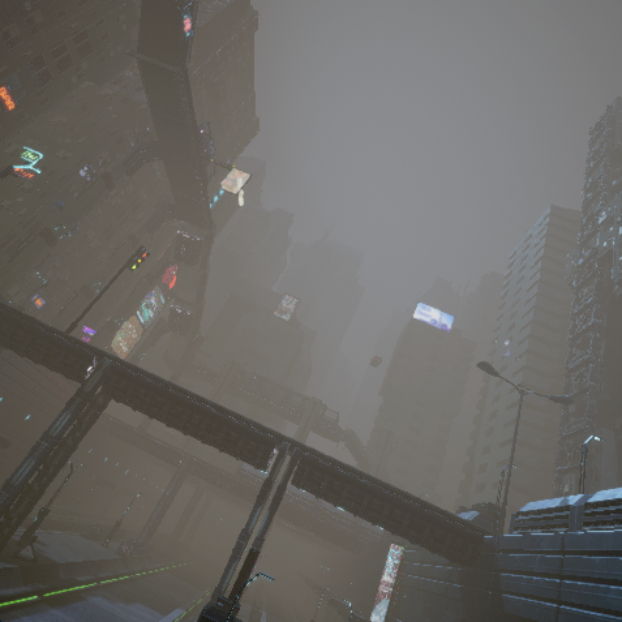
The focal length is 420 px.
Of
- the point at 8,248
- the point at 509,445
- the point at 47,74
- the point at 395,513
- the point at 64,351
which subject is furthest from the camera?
the point at 509,445

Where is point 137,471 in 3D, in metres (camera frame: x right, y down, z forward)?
(-32.44, 29.99, 81.28)

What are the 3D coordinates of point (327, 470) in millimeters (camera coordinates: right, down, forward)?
(1105, 9849, 26368)

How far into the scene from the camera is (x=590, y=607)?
15.6 metres

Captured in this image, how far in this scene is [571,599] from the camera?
54.3 ft

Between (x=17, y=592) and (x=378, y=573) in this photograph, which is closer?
(x=17, y=592)

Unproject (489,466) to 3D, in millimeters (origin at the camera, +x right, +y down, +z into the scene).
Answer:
(26895, 23176, 62472)

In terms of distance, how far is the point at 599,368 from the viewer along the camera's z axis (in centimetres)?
4201

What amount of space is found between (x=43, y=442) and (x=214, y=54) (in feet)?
199

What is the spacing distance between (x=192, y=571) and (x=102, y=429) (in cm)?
2777

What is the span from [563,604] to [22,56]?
5544 cm

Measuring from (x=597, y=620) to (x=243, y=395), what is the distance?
67871 mm

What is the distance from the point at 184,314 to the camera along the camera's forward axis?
6980cm

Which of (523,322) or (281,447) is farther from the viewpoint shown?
(523,322)

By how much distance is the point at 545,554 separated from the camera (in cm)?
1950

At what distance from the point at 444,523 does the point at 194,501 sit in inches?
2384

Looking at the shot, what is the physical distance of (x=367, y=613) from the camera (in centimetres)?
4297

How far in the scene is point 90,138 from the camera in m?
51.7

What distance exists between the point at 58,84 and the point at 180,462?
47868 millimetres

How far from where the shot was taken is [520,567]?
20627mm

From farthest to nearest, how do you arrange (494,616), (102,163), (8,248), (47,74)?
1. (102,163)
2. (8,248)
3. (47,74)
4. (494,616)

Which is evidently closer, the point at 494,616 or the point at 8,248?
the point at 494,616

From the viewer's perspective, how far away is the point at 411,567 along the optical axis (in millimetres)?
35566
